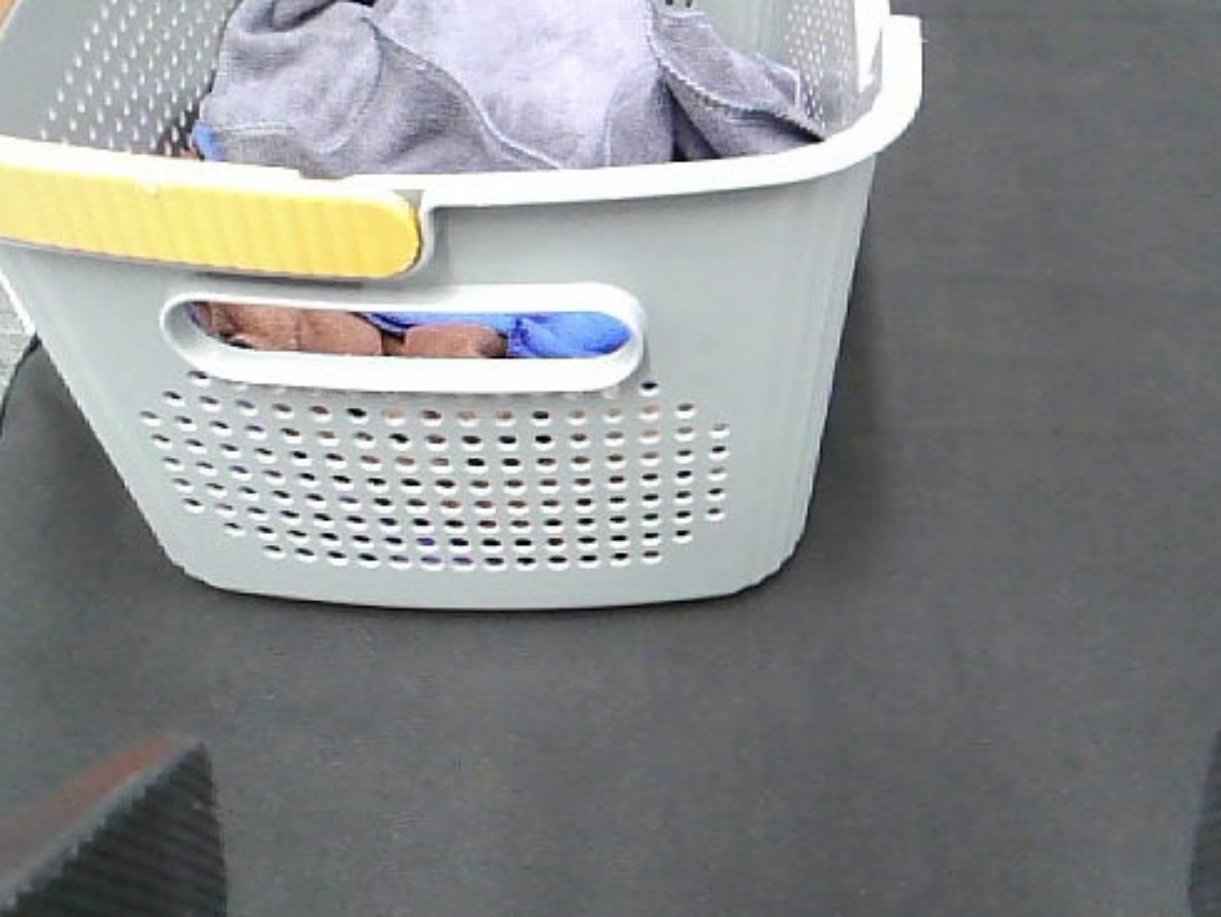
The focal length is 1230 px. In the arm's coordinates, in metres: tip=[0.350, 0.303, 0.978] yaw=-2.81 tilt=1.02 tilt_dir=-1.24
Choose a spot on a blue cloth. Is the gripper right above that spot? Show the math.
Blue cloth: pixel (569, 337)
Where the gripper would land: below the image
Offset right in the image ~ -0.043 m
Offset up in the image ~ 0.256 m
Image right, in the arm's axes = (cos(yaw), sin(yaw)) = (cos(-2.81), sin(-2.81)) = (-0.946, -0.326)
Image up, in the arm's axes = (-sin(yaw), cos(yaw)) = (0.326, -0.946)
Move = offset right * image right + offset up * image up = -0.043 * (-0.946, -0.326) + 0.256 * (0.326, -0.946) = (0.124, -0.228) m
Target = tip + move = (0.350, 0.303) + (0.124, -0.228) = (0.474, 0.075) m
Length of the move = sqrt(0.124**2 + (-0.228)**2) = 0.260 m
Lined up (within 0.02 m)? 0.260 >= 0.02, so no
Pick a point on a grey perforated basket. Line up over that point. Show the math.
Grey perforated basket: pixel (467, 452)
Where the gripper would land: below the image
Offset right in the image ~ -0.066 m
Offset up in the image ~ 0.178 m
Image right, in the arm's axes = (cos(yaw), sin(yaw)) = (cos(-2.81), sin(-2.81)) = (-0.946, -0.326)
Image up, in the arm's axes = (-sin(yaw), cos(yaw)) = (0.326, -0.946)
Move = offset right * image right + offset up * image up = -0.066 * (-0.946, -0.326) + 0.178 * (0.326, -0.946) = (0.120, -0.147) m
Target = tip + move = (0.350, 0.303) + (0.120, -0.147) = (0.470, 0.156) m
Length of the move = sqrt(0.120**2 + (-0.147)**2) = 0.190 m
Lined up to begin with (within 0.02 m)? 0.190 >= 0.02, so no
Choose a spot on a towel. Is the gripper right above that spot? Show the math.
Towel: pixel (492, 66)
Where the gripper would land: below the image
Offset right in the image ~ -0.083 m
Offset up in the image ~ 0.397 m
Image right, in the arm's axes = (cos(yaw), sin(yaw)) = (cos(-2.81), sin(-2.81)) = (-0.946, -0.326)
Image up, in the arm's axes = (-sin(yaw), cos(yaw)) = (0.326, -0.946)
Move = offset right * image right + offset up * image up = -0.083 * (-0.946, -0.326) + 0.397 * (0.326, -0.946) = (0.208, -0.349) m
Target = tip + move = (0.350, 0.303) + (0.208, -0.349) = (0.558, -0.046) m
Length of the move = sqrt(0.208**2 + (-0.349)**2) = 0.406 m
Lined up (within 0.02 m)? 0.406 >= 0.02, so no
